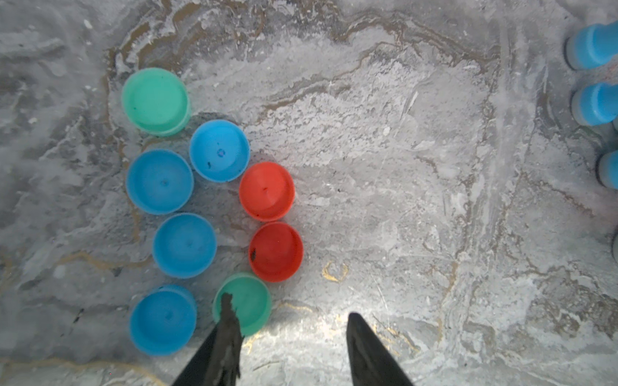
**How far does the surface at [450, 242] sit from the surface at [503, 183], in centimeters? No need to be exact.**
5 centimeters.

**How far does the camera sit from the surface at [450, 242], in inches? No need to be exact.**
6 inches.

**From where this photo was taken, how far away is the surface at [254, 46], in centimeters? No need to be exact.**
12 centimeters.

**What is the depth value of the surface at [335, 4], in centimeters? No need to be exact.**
13 centimeters.

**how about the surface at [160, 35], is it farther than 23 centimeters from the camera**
No.

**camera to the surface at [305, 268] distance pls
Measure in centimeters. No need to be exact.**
13 centimeters.

